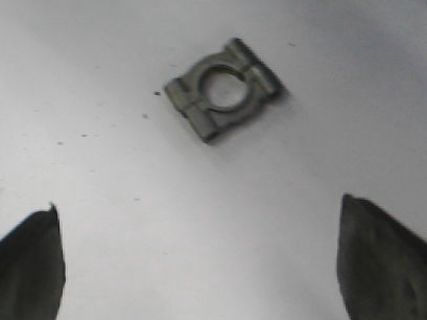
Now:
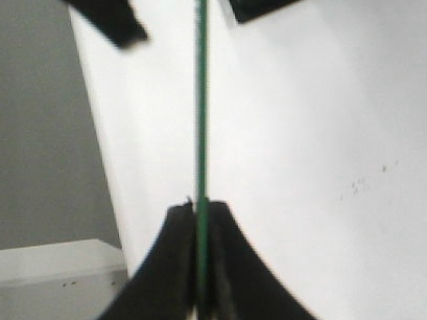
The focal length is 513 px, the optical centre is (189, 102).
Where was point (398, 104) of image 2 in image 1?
out of view
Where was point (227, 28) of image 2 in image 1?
out of view
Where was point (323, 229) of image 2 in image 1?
out of view
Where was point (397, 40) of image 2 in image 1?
out of view
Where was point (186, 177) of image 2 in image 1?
out of view
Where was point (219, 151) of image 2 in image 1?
out of view
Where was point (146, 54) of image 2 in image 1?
out of view
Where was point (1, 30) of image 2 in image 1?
out of view
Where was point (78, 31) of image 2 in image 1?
out of view
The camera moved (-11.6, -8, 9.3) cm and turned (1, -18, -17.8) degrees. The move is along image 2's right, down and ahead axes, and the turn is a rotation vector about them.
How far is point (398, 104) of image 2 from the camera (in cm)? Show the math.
Same point in image 1: out of view, so can't triangulate
Depth ≈ 26.3 cm
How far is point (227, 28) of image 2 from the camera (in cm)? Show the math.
Same point in image 1: out of view, so can't triangulate
Depth ≈ 31.5 cm
